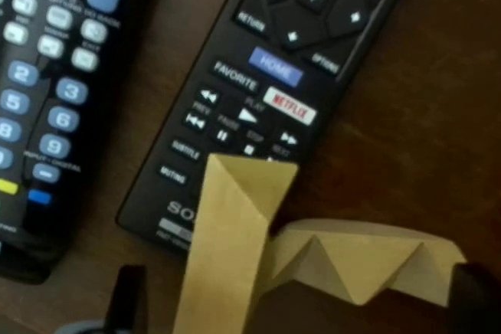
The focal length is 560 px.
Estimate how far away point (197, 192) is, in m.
0.18
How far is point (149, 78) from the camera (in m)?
0.19
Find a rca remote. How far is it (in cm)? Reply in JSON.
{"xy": [16, 84], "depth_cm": 16.1}
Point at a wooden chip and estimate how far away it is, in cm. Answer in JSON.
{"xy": [226, 260], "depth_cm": 15.9}
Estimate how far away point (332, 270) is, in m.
0.17
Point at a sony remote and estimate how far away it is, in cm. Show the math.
Position in the image: (275, 84)
Edges: (205, 37), (333, 111)
Apparent size = √((333 - 205)² + (111 - 37)²) = 148 px
True size ≈ 4.4 cm
Depth = focal length × true size / apparent size = 560 × 4.4 / 148 = 16.6 cm
